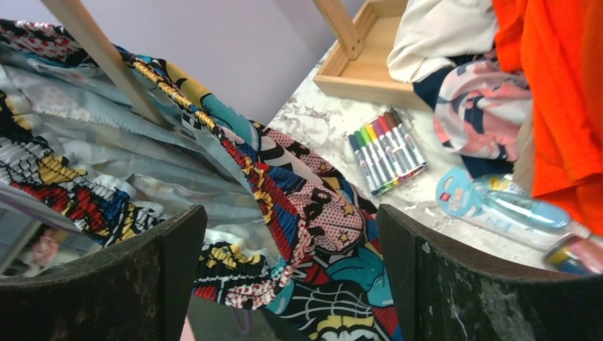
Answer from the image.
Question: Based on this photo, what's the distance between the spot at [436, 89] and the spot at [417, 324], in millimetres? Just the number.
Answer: 418

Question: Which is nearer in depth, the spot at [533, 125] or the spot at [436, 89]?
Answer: spot at [533, 125]

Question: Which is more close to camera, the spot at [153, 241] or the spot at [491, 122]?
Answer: spot at [153, 241]

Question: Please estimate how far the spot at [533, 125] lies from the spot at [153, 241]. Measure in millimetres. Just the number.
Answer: 389

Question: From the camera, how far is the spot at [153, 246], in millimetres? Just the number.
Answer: 96

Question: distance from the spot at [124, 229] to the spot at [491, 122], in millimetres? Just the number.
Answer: 427

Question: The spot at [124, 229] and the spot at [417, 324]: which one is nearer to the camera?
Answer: spot at [417, 324]

